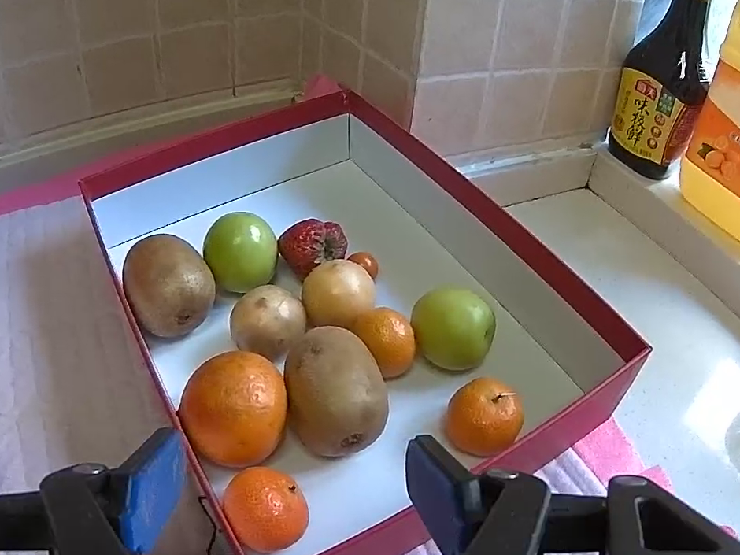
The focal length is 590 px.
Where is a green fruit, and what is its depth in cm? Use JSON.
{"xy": [454, 326], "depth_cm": 31.3}
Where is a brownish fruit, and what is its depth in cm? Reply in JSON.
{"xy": [336, 393], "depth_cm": 27.9}
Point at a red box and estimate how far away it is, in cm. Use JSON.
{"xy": [332, 158], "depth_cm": 48.0}
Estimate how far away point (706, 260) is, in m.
0.451
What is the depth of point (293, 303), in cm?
33.7
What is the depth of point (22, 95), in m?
0.473
